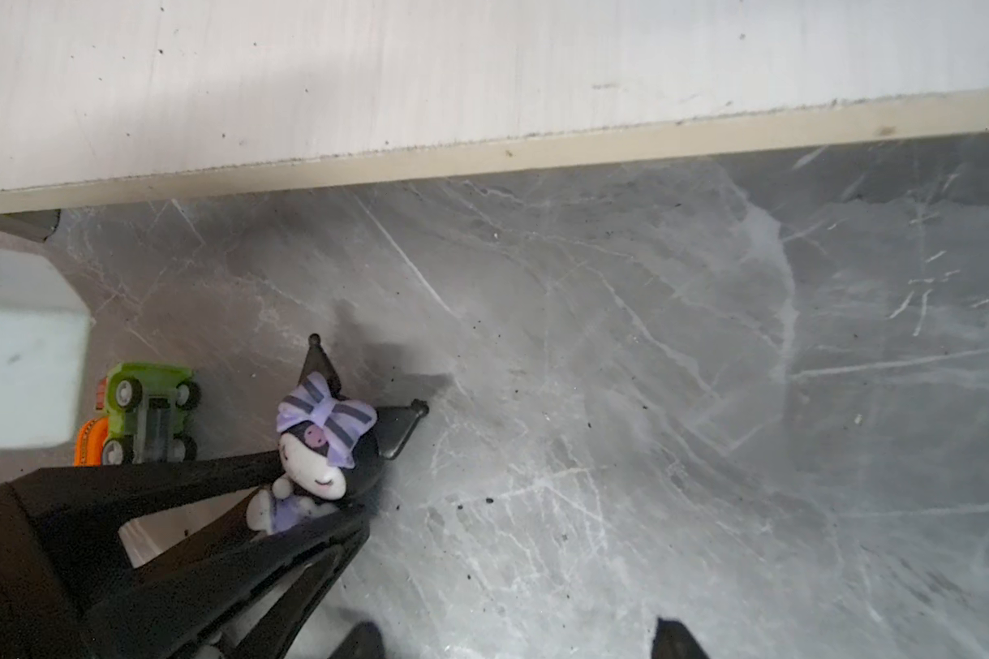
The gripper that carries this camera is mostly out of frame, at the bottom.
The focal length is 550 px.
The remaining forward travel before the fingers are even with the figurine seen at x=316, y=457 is 79 millimetres.
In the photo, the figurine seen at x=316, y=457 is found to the left of the gripper.
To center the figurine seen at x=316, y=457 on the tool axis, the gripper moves 62 millimetres left and 23 millimetres down.
